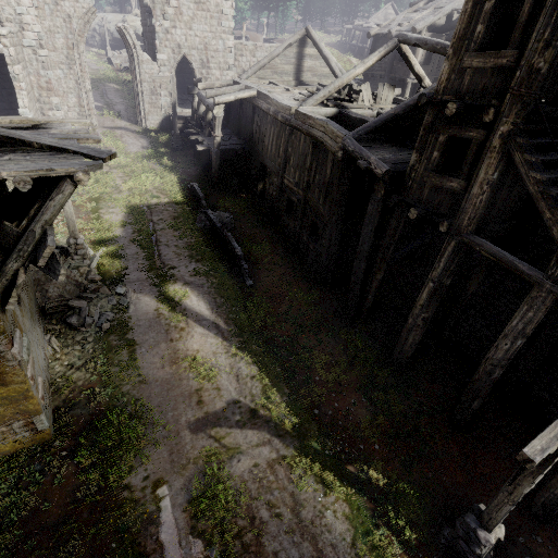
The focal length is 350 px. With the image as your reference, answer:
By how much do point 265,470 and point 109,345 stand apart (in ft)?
20.2

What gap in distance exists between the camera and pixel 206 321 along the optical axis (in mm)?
12197

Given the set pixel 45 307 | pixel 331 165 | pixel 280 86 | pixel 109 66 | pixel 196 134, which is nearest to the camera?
pixel 45 307

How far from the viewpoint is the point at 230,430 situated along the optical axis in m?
9.28

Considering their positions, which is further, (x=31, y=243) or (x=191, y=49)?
(x=191, y=49)

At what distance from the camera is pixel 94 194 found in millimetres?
18320

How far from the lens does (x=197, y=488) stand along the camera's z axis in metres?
8.10

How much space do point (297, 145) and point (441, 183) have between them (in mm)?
7730

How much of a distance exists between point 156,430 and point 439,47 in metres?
16.3

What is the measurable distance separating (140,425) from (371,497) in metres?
5.77

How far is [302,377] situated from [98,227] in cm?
1194

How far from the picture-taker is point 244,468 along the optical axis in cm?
857

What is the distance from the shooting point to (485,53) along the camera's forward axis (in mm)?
7719

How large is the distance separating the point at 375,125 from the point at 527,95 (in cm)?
553

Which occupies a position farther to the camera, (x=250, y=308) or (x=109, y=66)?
(x=109, y=66)

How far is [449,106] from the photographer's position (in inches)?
328

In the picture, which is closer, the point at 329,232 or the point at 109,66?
the point at 329,232

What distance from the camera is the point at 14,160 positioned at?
6636mm

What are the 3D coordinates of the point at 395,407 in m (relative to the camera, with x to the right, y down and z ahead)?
(3.39, 3.72, 10.34)

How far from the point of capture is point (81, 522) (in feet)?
24.6

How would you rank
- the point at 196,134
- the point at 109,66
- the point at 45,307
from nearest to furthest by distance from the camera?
the point at 45,307 → the point at 196,134 → the point at 109,66

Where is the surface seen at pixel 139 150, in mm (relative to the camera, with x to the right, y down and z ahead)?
(-9676, -8949, 23738)

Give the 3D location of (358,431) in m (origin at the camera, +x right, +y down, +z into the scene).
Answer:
(2.15, 4.12, 9.68)
